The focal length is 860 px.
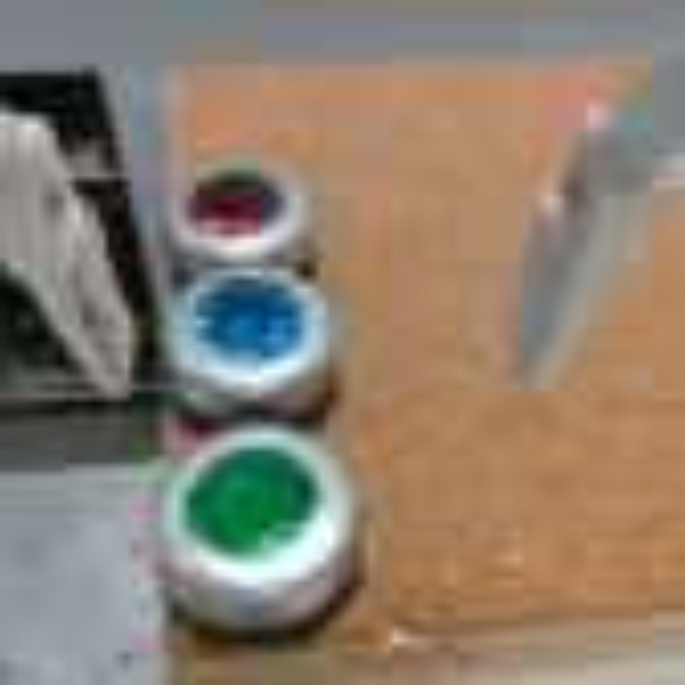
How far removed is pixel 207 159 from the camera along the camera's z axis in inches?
18.70

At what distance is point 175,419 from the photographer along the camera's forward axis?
353mm

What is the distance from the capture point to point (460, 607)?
30.0cm

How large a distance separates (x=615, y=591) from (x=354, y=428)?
0.12 meters

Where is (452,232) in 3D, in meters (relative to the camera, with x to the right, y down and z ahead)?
(0.051, -0.056, 0.433)

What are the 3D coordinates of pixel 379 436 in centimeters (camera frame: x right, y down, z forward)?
(1.1, 3.8, 34.8)

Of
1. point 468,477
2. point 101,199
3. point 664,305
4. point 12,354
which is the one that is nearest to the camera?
point 468,477

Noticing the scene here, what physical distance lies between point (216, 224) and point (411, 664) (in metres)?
0.20

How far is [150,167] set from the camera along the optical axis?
1198 millimetres

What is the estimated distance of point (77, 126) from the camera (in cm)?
168.6

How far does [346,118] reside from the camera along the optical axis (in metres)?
0.50

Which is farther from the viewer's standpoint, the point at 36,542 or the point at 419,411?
the point at 36,542

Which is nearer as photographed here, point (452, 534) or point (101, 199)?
point (452, 534)

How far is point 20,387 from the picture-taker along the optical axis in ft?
6.06

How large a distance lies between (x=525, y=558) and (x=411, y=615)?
47mm

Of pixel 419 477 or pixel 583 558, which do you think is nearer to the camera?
pixel 583 558

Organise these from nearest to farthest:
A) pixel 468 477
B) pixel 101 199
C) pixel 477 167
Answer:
1. pixel 468 477
2. pixel 477 167
3. pixel 101 199

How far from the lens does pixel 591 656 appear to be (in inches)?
12.43

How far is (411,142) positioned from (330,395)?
18.8 centimetres

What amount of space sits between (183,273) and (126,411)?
5.083ft

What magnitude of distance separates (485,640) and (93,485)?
0.62m

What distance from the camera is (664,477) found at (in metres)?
0.33

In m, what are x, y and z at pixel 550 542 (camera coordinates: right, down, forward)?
(0.073, 0.073, 0.316)
